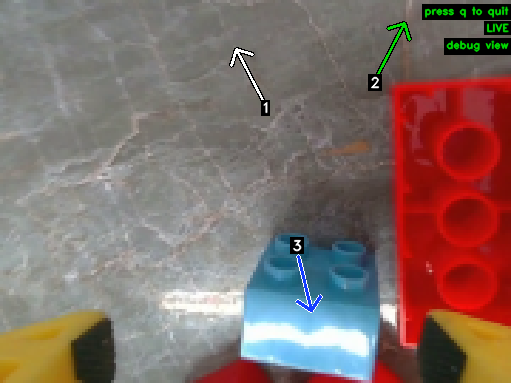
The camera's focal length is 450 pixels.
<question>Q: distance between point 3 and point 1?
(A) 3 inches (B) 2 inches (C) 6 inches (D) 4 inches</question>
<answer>A</answer>
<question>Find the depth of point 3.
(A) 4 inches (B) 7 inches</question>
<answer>A</answer>
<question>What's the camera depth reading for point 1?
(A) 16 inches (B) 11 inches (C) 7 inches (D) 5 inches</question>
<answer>D</answer>
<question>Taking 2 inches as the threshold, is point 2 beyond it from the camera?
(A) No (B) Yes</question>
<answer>B</answer>
